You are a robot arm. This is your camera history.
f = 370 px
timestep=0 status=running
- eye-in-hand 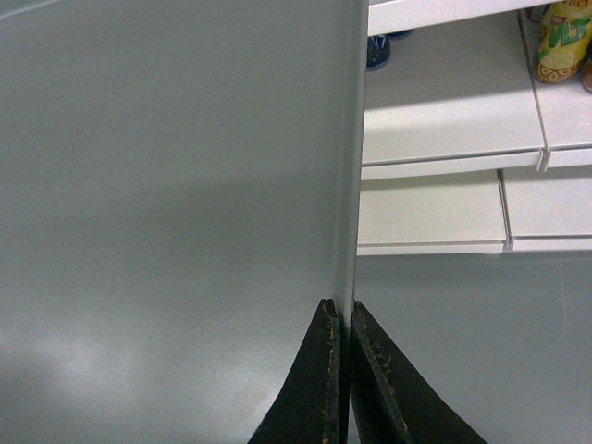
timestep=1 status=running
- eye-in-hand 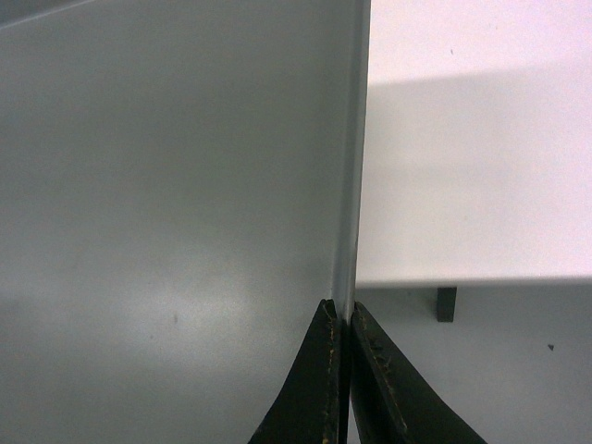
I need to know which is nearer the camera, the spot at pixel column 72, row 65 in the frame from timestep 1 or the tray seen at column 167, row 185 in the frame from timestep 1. tray seen at column 167, row 185 in the frame from timestep 1
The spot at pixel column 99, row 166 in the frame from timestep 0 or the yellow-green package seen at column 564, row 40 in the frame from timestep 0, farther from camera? yellow-green package seen at column 564, row 40 in the frame from timestep 0
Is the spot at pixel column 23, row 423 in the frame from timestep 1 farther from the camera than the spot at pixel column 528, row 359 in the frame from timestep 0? nope
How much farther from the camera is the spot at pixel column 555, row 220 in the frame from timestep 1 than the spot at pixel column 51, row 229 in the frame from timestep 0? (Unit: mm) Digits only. 80
